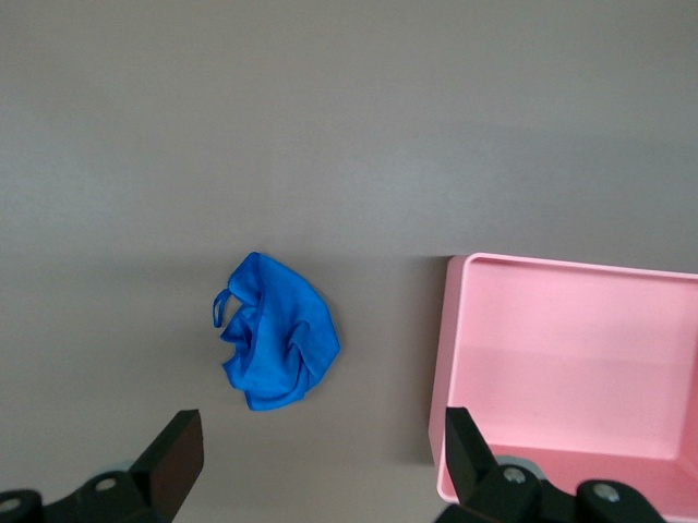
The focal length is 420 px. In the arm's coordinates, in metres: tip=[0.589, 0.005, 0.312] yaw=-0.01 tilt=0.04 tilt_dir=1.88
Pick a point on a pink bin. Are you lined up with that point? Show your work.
Pink bin: at (577, 360)
Where the gripper would land: (343, 293)
Gap right in the picture ≈ 0.274 m
Gap up in the picture ≈ -0.082 m
Picture right, in the arm's axes = (cos(yaw), sin(yaw)) = (cos(-0.01), sin(-0.01)) = (1.000, -0.010)
Picture up, in the arm's axes = (-sin(yaw), cos(yaw)) = (0.010, 1.000)
Move = gap right * picture right + gap up * picture up = 0.274 * (1.000, -0.010) + (-0.082) * (0.010, 1.000) = (0.273, -0.085) m
Target = tip + move = (0.589, 0.005) + (0.273, -0.085) = (0.862, -0.080) m
Distance to move = sqrt(0.273^2 + (-0.085)^2) = 0.286 m
Lined up (within 0.02 m)? 0.286 >= 0.02, so no
